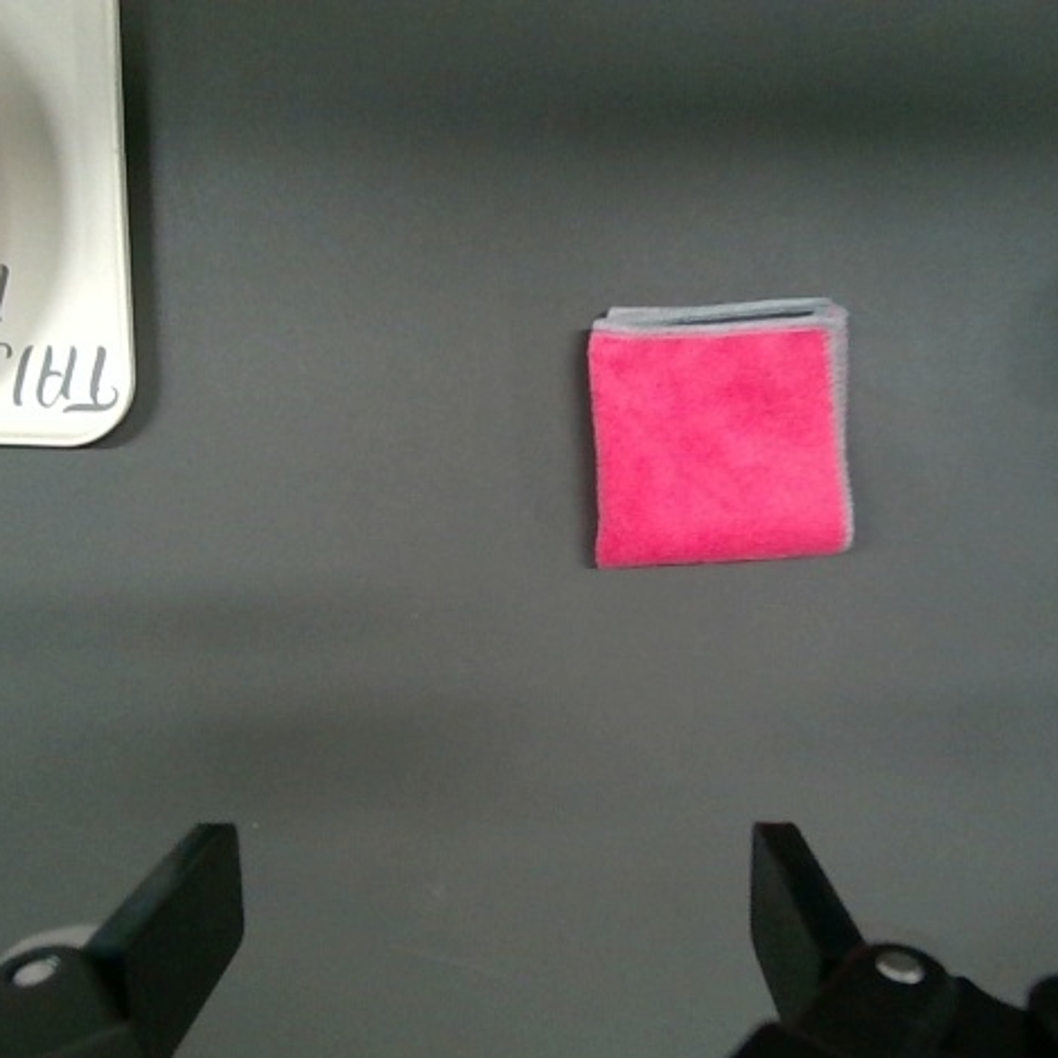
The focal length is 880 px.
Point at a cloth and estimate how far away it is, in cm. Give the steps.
Pixel: (723, 441)
Edges: (715, 309), (725, 563)
Size in pixels = √((725 − 715)² + (563 − 309)²) = 254 px
Actual size ≈ 12.1 cm
Depth = focal length × actual size ÷ size in pixels = 880 × 12.1 ÷ 254 = 41.9 cm
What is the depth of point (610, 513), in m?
0.414
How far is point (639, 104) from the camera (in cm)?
40.1
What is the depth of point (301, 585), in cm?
43.5
